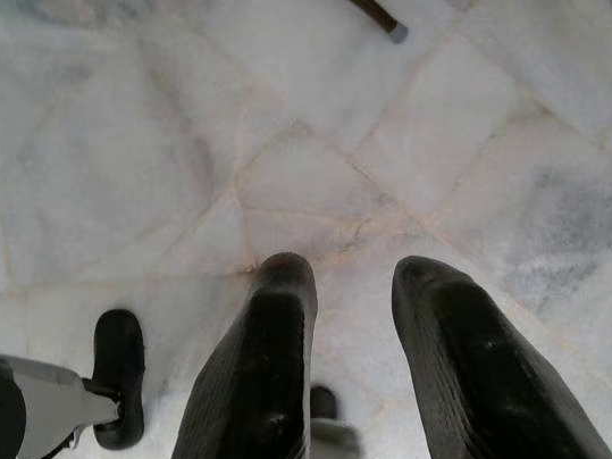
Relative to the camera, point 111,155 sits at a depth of 72.9 cm.
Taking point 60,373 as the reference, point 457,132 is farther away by 25.4 cm.
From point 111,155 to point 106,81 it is 12.7 cm.
